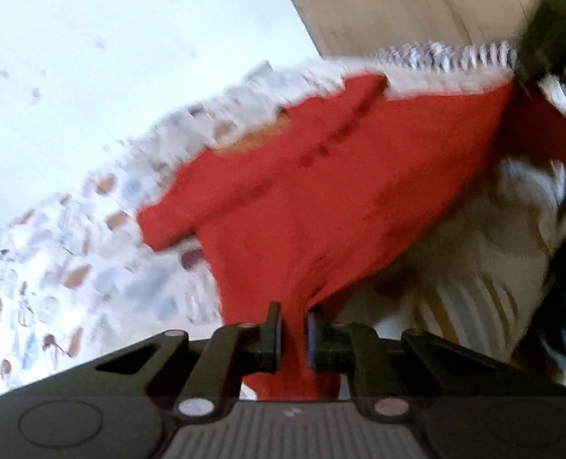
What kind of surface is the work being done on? It is being done on a pale patterned cloth that looks like bedding.
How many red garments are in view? One.
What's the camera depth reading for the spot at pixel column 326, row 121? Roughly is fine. Around 45 centimetres.
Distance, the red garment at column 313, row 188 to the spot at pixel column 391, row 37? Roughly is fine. Around 112 centimetres.
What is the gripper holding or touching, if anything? The gripper is pinching part of a red garment between its fingers.
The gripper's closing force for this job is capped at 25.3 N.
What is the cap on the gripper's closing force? 25.3 N
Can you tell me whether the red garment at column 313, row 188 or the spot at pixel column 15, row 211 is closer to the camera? The red garment at column 313, row 188.
